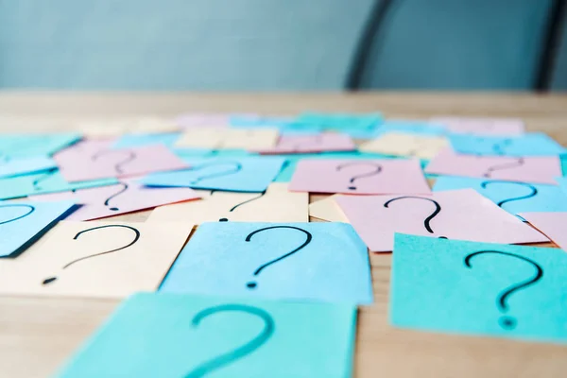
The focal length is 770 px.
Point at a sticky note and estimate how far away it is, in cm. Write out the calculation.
Position in the image: (273, 262)
Opposite edges: (175, 262), (368, 264)
Span in the image = sqrt((368 - 175)**2 + (264 - 262)**2) = 193 px
Physical span ~ 7.5 cm
Distance from the camera = focal length * physical span / span in the image = 770 * 7.5 / 193 = 29.9 cm
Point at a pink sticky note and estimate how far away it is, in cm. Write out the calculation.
Position in the image: (434, 219)
Opposite edges: (343, 212), (547, 240)
Span in the image = sqrt((547 - 343)**2 + (240 - 212)**2) = 206 px
Physical span ~ 9.1 cm
Distance from the camera = focal length * physical span / span in the image = 770 * 9.1 / 206 = 34.0 cm
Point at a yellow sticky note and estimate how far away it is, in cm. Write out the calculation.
Position in the image: (239, 207)
Opposite edges: (150, 214), (307, 201)
Span in the image = sqrt((307 - 150)**2 + (214 - 201)**2) = 158 px
Physical span ~ 7.4 cm
Distance from the camera = focal length * physical span / span in the image = 770 * 7.4 / 158 = 36.1 cm
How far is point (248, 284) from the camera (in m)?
0.283
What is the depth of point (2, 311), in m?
0.275
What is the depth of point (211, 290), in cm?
28.0
